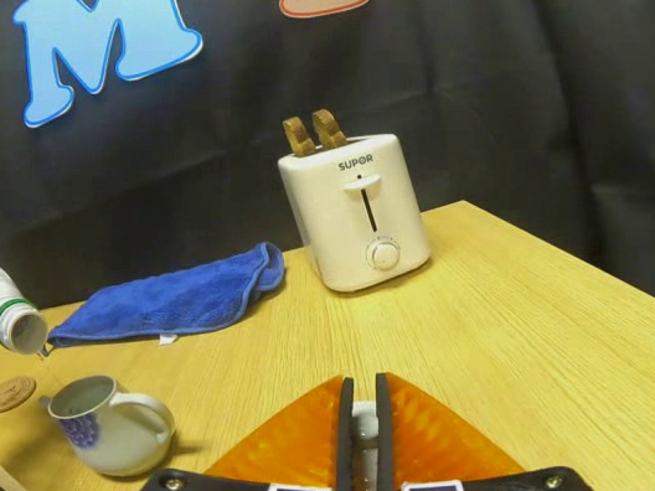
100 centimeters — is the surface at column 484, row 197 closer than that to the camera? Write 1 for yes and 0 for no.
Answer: 1
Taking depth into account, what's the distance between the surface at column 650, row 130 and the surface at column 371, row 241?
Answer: Straight line: 41.0 centimeters.
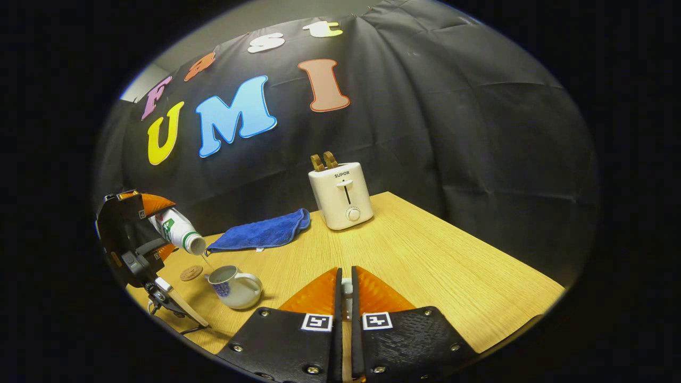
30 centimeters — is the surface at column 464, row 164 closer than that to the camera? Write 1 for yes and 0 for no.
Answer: 0
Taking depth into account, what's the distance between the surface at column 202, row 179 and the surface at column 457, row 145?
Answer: Straight line: 97.6 centimeters.
